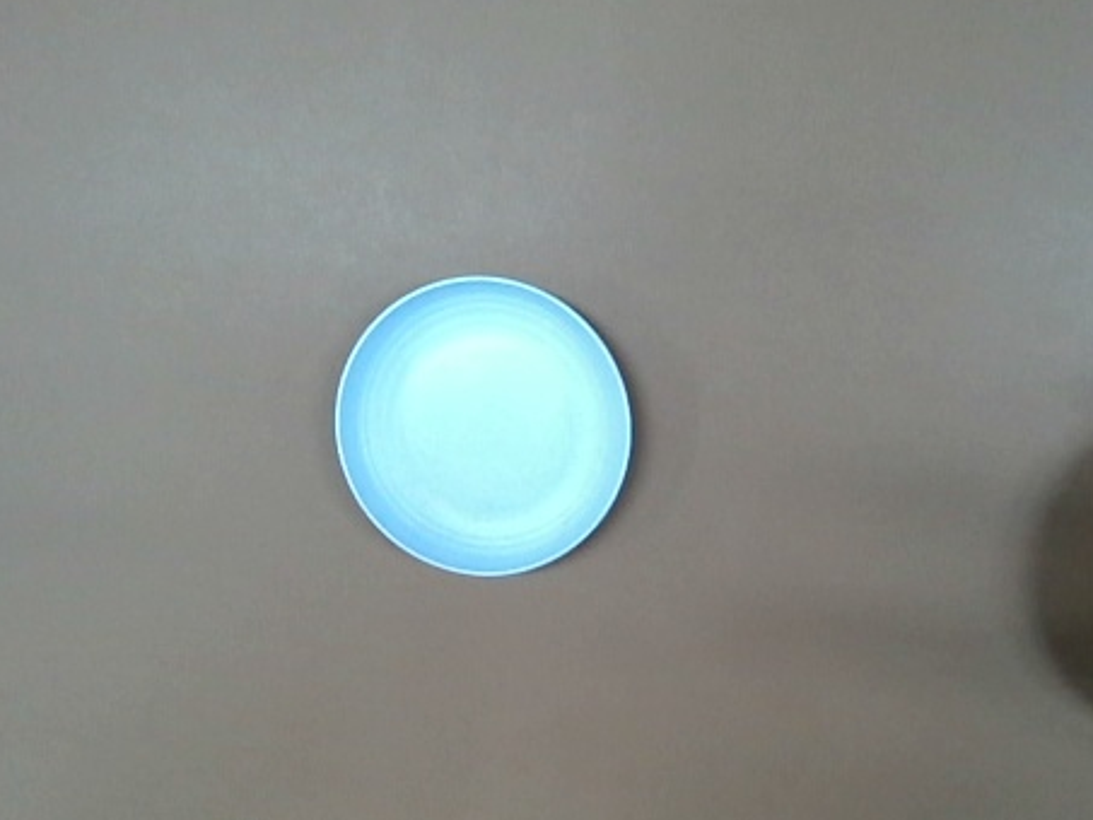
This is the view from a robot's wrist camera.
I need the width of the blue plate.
19.8 centimetres
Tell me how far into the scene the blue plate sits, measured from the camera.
63.0 centimetres
